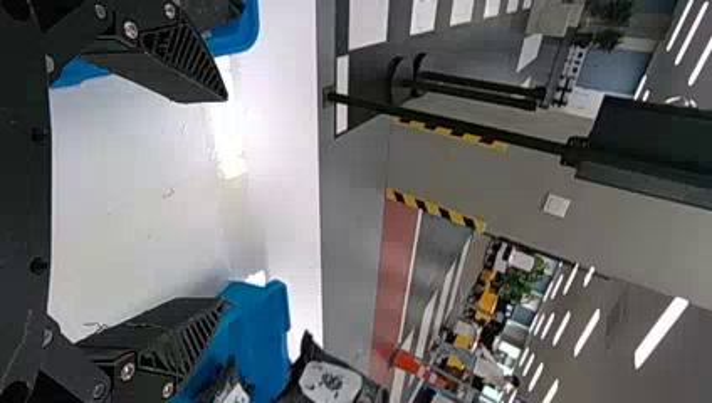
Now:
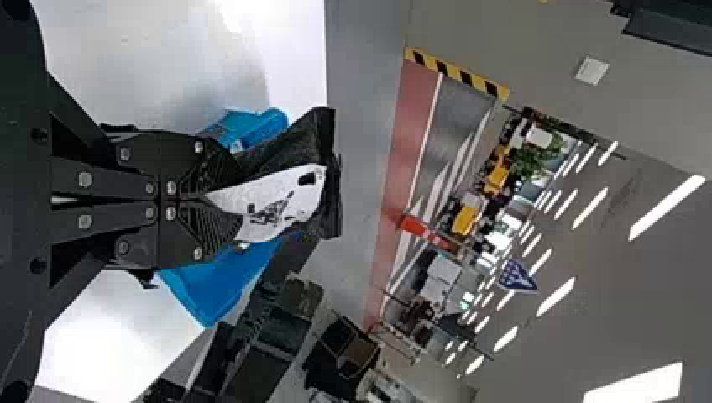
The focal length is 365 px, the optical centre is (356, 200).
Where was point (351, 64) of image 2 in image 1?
[338, 206]
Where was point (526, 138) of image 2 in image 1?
[509, 262]
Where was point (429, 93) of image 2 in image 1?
[411, 226]
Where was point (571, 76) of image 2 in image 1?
[540, 210]
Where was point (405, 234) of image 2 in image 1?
[398, 372]
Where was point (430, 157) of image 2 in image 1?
[419, 284]
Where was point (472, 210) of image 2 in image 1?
[466, 340]
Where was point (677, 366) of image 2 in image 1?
out of view
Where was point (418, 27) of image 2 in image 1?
[397, 171]
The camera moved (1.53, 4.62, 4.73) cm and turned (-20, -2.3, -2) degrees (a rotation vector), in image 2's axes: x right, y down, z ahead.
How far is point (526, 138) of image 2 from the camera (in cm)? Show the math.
Same point in image 1: (509, 262)
Lens distortion: small
Without the rotation = (509, 262) rotated by (20, 2.3, 2) degrees = (527, 139)
Shift in x = 527 - 526 = 1 px, too small to triangulate
Depth by eye ≈ 981.0 cm
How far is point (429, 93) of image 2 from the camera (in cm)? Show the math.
Same point in image 1: (411, 226)
Lens distortion: small
Without the rotation = (411, 226) rotated by (20, 2.3, 2) degrees = (430, 98)
Shift in y = 98 - 93 = 5 px, too small to triangulate
Depth by eye ≈ 359.5 cm
